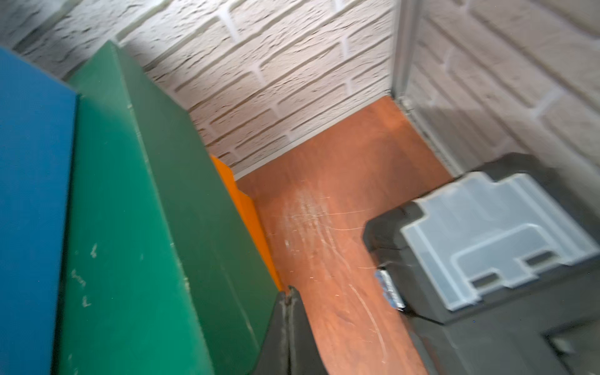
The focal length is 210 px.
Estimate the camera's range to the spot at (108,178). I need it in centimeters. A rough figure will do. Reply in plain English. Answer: From the viewpoint of this photo, the spot at (108,178) is 15 cm away.
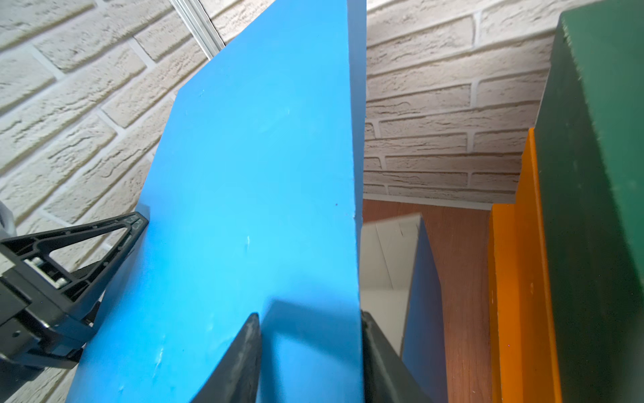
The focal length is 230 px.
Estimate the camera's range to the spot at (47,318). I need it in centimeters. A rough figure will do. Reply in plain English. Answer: From the viewpoint of this photo, the spot at (47,318) is 18 cm away.
